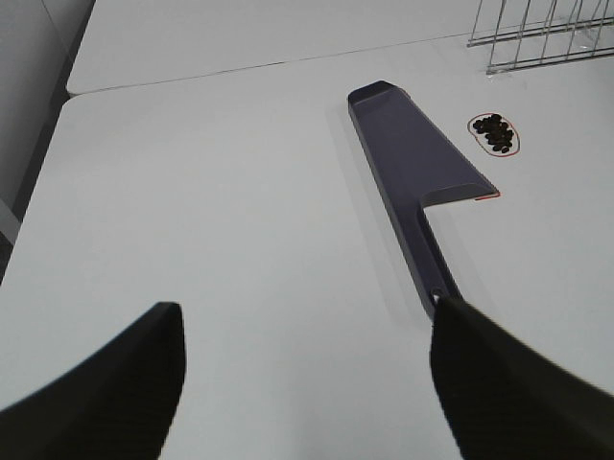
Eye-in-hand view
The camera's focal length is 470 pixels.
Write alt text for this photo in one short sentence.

A dark dustpan lies on a white table beside a small pile of dark beans, with a wire rack at the far edge.

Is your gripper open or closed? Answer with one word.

Open

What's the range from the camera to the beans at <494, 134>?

Around 20.5 in

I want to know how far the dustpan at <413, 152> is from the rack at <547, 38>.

Around 11.0 in

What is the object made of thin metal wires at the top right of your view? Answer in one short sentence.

It is a wire rack or basket, only partly in view.

